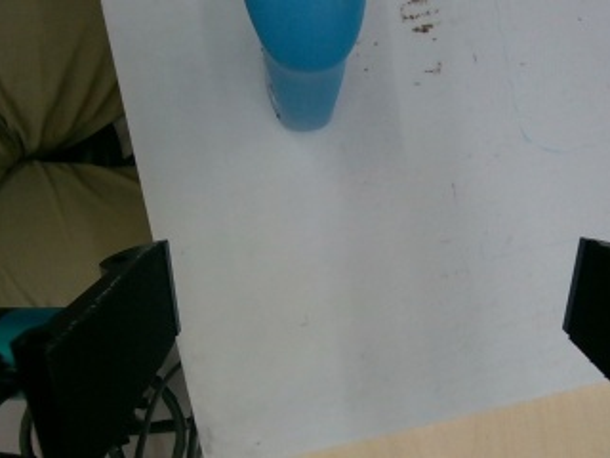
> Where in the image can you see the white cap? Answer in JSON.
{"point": null}
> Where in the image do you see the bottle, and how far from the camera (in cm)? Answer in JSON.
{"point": [304, 60], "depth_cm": 17}
